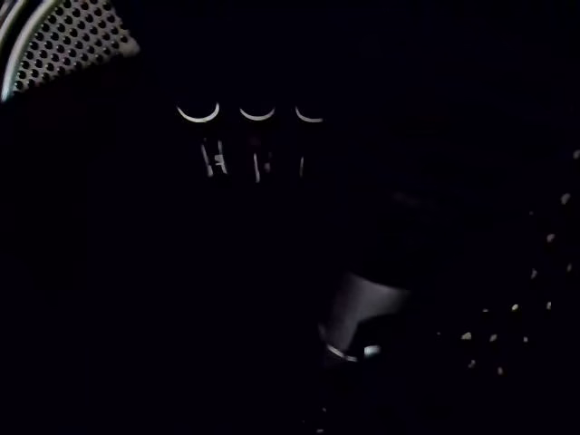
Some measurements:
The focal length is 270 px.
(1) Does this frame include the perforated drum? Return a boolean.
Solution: True
